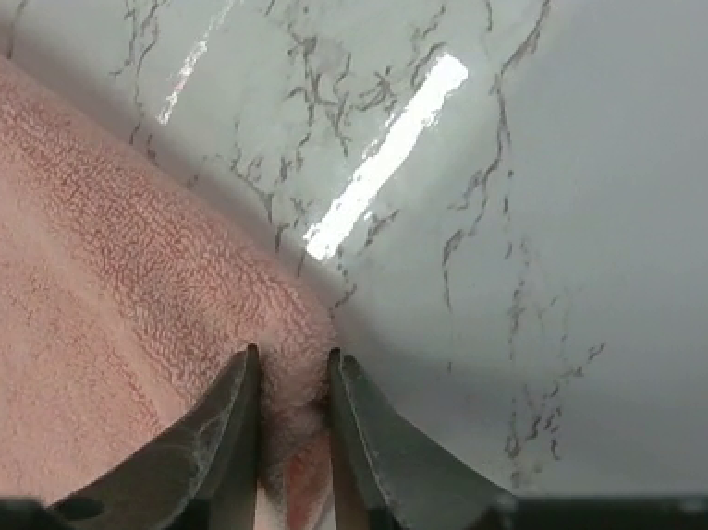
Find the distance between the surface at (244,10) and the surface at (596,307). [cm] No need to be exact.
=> Around 9 cm.
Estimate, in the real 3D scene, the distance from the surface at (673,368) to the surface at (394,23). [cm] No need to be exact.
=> Estimated: 8 cm.
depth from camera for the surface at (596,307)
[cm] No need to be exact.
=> Its depth is about 13 cm.
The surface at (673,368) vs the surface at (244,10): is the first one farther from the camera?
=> no
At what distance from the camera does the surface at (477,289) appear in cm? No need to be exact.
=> Roughly 14 cm from the viewpoint.
